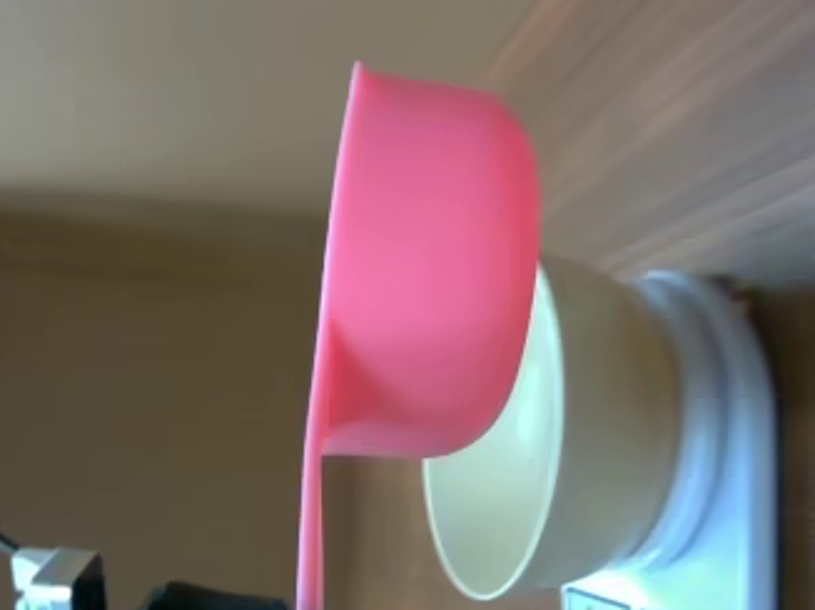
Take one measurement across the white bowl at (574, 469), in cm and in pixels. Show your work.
Physical size ~ 14.9 cm
Edge pixels: (476, 598), (647, 311)
Size in the image = sqrt((647 - 476)**2 + (598 - 311)**2) = 334 px
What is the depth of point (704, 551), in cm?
33.1
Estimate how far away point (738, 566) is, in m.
0.313
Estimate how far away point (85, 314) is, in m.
1.149
